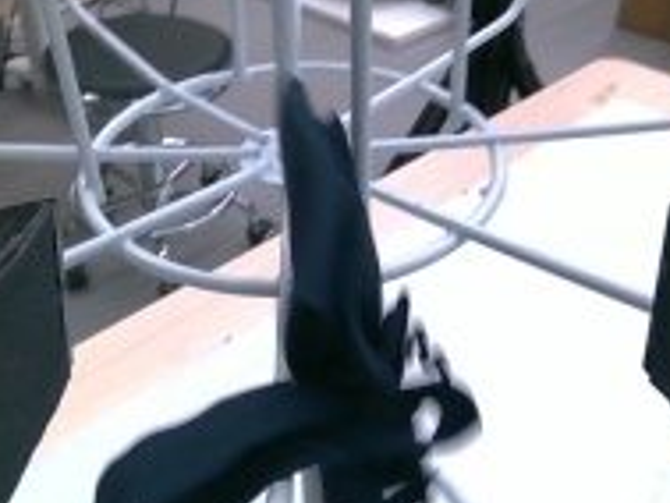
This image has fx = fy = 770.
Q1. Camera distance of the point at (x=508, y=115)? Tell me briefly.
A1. The camera is 0.66 m from the point at (x=508, y=115).

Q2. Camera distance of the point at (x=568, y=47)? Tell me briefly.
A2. The camera is 2.35 m from the point at (x=568, y=47).

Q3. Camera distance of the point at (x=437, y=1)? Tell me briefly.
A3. The camera is 2.54 m from the point at (x=437, y=1).

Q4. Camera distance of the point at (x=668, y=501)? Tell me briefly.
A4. The camera is 0.35 m from the point at (x=668, y=501).

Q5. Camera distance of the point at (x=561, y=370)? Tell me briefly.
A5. The camera is 0.41 m from the point at (x=561, y=370).

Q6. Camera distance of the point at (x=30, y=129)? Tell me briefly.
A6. The camera is 1.88 m from the point at (x=30, y=129).

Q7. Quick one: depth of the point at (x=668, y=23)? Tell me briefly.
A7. Its depth is about 2.33 m.

